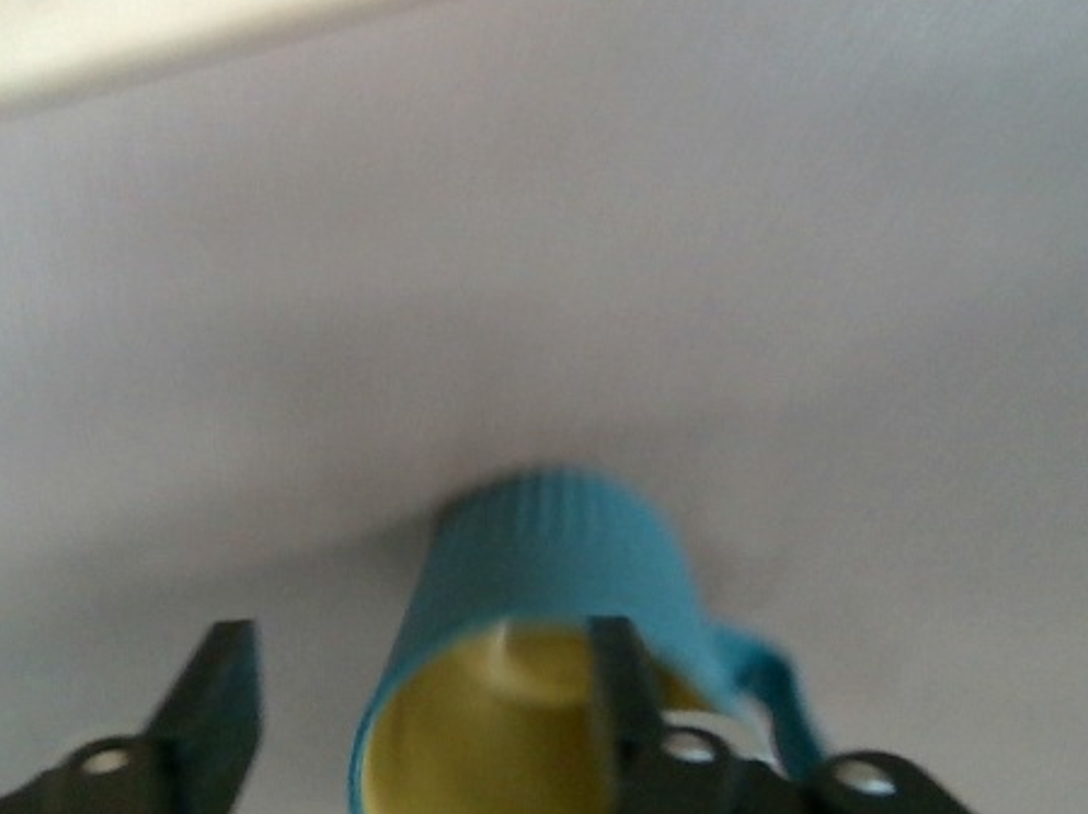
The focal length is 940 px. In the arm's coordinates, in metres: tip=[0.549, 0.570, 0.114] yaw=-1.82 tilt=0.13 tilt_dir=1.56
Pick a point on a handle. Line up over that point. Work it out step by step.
Handle: pixel (759, 672)
Going straight down, the gripper lands at: (491, 469)
Gap right in the picture: about 0.076 m
Gap up in the picture: about -0.052 m
Picture right, in the arm's axes = (cos(yaw), sin(yaw)) = (cos(-1.82), sin(-1.82)) = (-0.247, -0.969)
Picture up, in the arm's axes = (-sin(yaw), cos(yaw)) = (0.969, -0.247)
Move = gap right * picture right + gap up * picture up = 0.076 * (-0.247, -0.969) + (-0.052) * (0.969, -0.247) = (-0.069, -0.061) m
New position = tip + move = (0.549, 0.570) + (-0.069, -0.061) = (0.480, 0.509) m
Distance to move = sqrt((-0.069)^2 + (-0.061)^2) = 0.092 m
Lined up to begin with (within 0.02 m)? 0.092 >= 0.02, so no
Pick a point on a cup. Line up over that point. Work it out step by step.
Cup: pixel (473, 776)
Going straight down, the gripper lands at: (491, 469)
Gap right in the picture: about 0.000 m
Gap up in the picture: about -0.066 m
Picture right, in the arm's axes = (cos(yaw), sin(yaw)) = (cos(-1.82), sin(-1.82)) = (-0.247, -0.969)
Picture up, in the arm's axes = (-sin(yaw), cos(yaw)) = (0.969, -0.247)
Move = gap right * picture right + gap up * picture up = 0.000 * (-0.247, -0.969) + (-0.066) * (0.969, -0.247) = (-0.064, 0.016) m
New position = tip + move = (0.549, 0.570) + (-0.064, 0.016) = (0.485, 0.586) m
Distance to move = sqrt((-0.064)^2 + 0.016^2) = 0.066 m
Lined up to begin with (within 0.02 m)? 0.066 >= 0.02, so no
